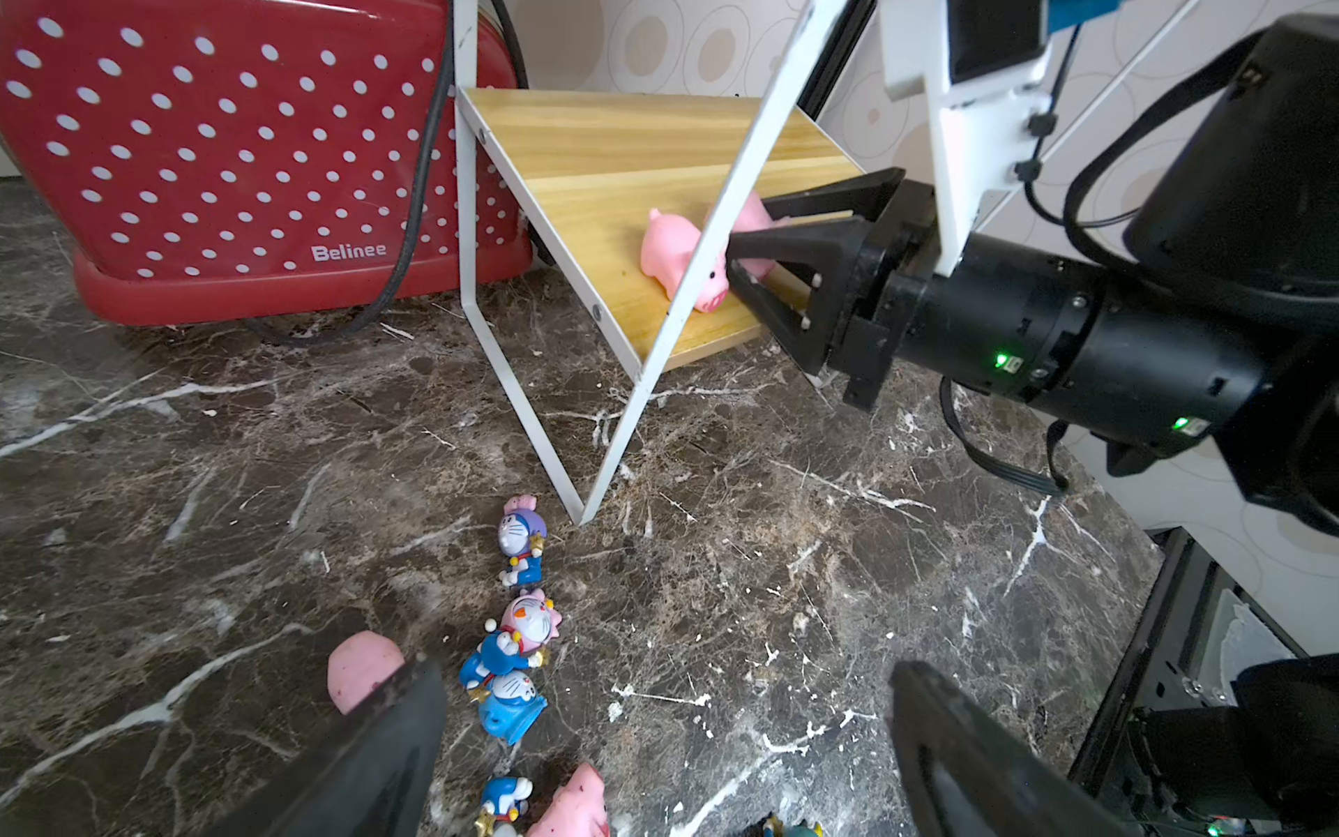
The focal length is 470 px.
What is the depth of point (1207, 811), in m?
0.339
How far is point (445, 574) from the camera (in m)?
0.284
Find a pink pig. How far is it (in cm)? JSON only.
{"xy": [671, 234], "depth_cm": 21.5}
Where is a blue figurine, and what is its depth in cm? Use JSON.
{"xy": [513, 704], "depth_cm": 23.7}
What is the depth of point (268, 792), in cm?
6.3
